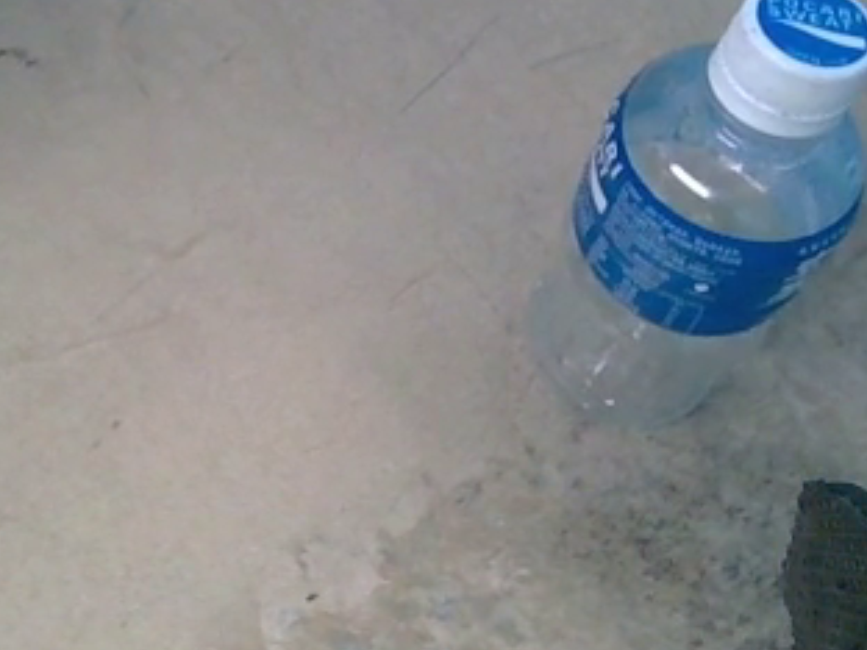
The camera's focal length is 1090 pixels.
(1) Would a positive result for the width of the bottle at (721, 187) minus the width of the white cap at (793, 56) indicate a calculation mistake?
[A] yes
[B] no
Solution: B
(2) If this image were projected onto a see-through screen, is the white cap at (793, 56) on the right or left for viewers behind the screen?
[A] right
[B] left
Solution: B
